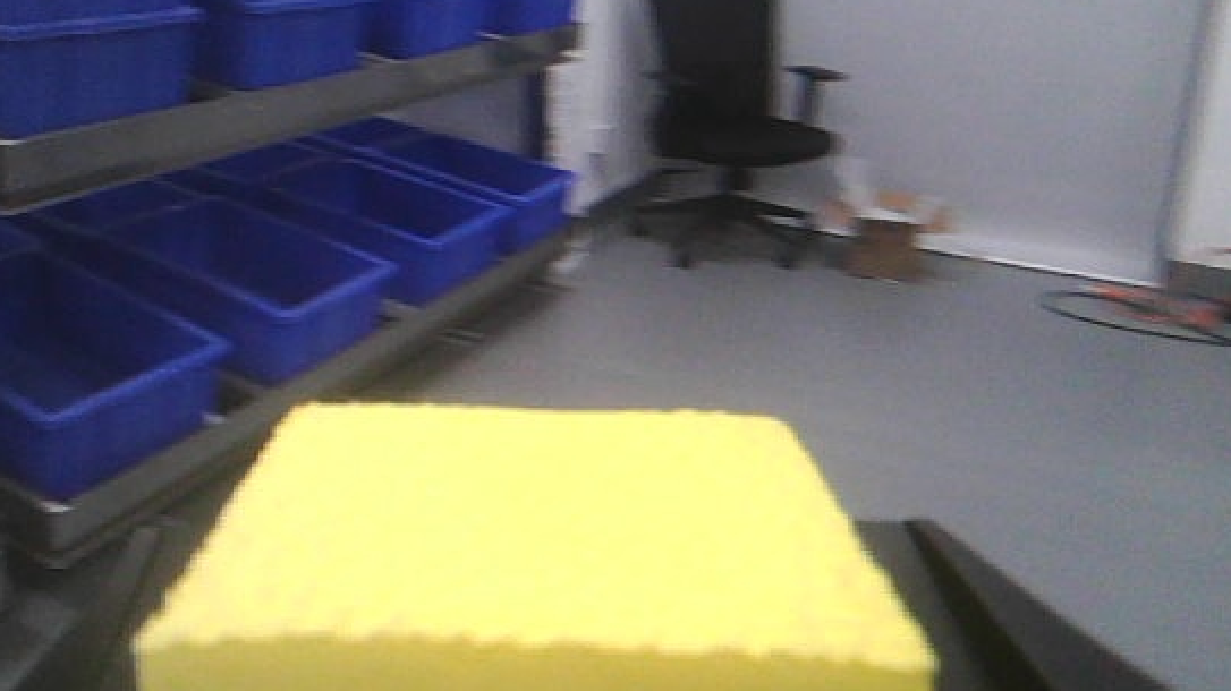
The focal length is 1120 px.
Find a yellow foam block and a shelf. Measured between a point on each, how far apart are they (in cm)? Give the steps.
Yellow foam block: at (536, 630), depth: about 7.1 cm
Shelf: at (243, 118), depth: about 183.0 cm
Difference across the image: about 55.5 cm
Depth difference = 183.0 - 7.1 = 175.9 cm
Straight-line distance = sqrt(difference across the image^2 + depth difference^2) = sqrt(55.5^2 + 175.9^2) = 184.4 cm
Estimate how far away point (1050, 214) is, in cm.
352.5
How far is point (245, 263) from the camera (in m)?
2.355
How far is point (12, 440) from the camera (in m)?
1.630
